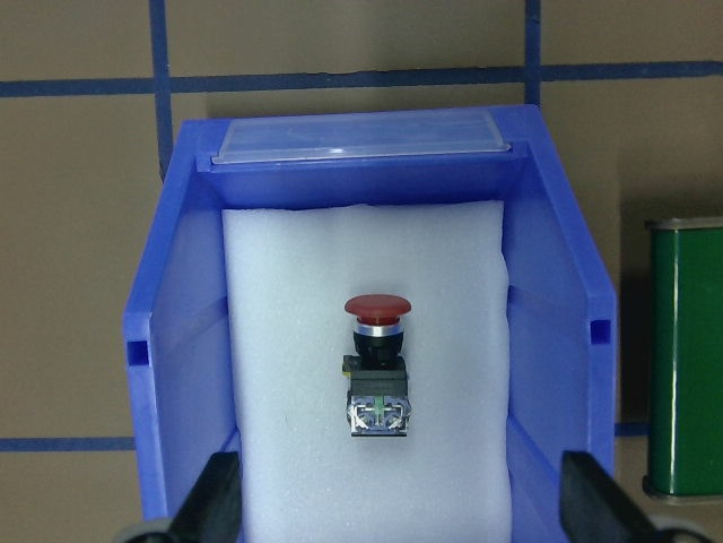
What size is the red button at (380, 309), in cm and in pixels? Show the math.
True span ≈ 3.5 cm
Edges: (346, 309), (409, 309)
Span in the image = 409 - 346 = 63 px
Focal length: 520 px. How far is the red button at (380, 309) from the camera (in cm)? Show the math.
Distance = focal length · true span / span in the image = 520 · 3.5 / 63 = 28.9 cm
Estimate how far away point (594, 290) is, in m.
0.214
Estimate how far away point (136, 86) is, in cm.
33.5
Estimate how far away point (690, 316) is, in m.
0.285
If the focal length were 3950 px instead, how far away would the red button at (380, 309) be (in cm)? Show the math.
Distance = focal length · true span / span in the image = 3950 · 3.5 / 63 = 219.4 cm
